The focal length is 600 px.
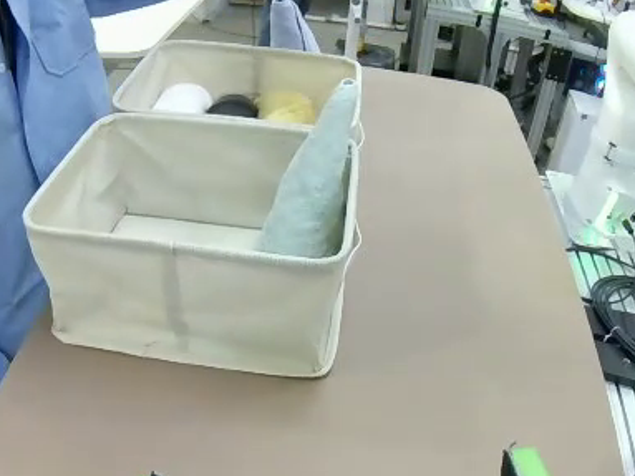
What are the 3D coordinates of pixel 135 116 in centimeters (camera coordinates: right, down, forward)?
(-19.6, -13.5, 62.7)

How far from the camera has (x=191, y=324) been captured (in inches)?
20.07

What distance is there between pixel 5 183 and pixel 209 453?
1.219ft

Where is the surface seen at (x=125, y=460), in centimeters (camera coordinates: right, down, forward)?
(-15.8, 18.2, 45.3)

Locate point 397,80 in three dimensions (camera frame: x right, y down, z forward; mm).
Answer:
(154, -302, 1119)

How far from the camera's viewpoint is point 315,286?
1.543ft

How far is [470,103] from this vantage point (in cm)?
107.1

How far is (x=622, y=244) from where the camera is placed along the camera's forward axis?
100.2cm

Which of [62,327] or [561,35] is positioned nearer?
[62,327]

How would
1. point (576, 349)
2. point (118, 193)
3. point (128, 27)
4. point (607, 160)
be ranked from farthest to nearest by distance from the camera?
point (128, 27), point (607, 160), point (118, 193), point (576, 349)

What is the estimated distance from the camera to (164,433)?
0.48 m

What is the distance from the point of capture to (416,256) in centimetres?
70.3

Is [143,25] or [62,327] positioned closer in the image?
[62,327]

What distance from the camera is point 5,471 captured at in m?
0.42

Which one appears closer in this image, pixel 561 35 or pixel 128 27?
pixel 128 27

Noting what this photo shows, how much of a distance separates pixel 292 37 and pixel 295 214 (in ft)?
1.42

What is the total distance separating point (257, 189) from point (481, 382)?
0.32 metres

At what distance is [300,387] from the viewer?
535 millimetres

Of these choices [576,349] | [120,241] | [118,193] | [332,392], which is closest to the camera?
[120,241]

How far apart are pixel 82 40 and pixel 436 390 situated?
0.53 meters

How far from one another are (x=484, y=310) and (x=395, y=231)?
0.515 ft

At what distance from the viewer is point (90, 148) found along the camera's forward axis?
1.962 feet

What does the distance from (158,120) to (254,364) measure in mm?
285
